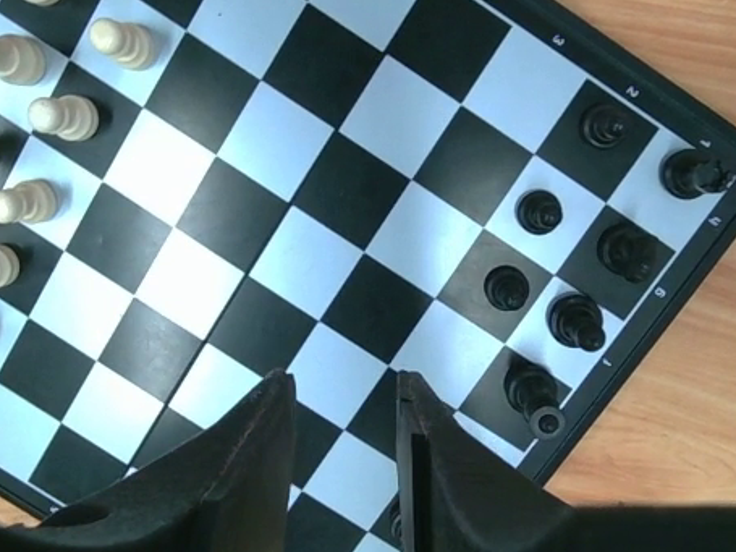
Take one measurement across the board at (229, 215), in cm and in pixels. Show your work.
True size ≈ 24.9 cm
Edge pixels: (15, 86), (586, 430)
Size in the image = √((586 - 15)² + (430 - 86)²) = 667 px
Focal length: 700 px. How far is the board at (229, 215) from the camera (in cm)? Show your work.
Depth = focal length · true size / size in the image = 700 · 24.9 / 667 = 26.1 cm
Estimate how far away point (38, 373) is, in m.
0.276
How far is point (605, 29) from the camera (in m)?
0.254
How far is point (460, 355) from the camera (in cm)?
26.4
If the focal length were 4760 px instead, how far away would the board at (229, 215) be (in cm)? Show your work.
Depth = focal length · true size / size in the image = 4760 · 24.9 / 667 = 177.7 cm
